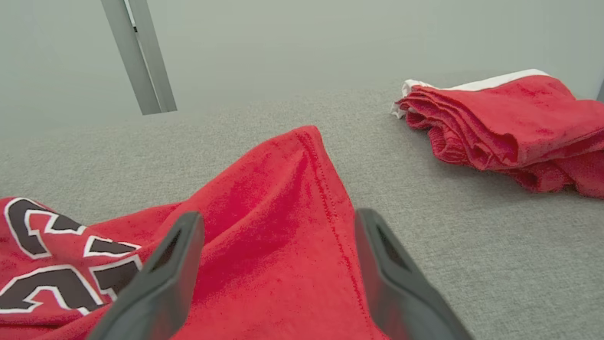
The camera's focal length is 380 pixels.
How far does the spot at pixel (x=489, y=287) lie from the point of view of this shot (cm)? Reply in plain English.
The spot at pixel (x=489, y=287) sits 21 cm from the camera.
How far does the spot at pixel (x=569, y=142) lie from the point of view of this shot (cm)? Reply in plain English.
The spot at pixel (x=569, y=142) sits 23 cm from the camera.
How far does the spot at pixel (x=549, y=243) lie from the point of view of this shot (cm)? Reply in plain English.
The spot at pixel (x=549, y=243) sits 23 cm from the camera.
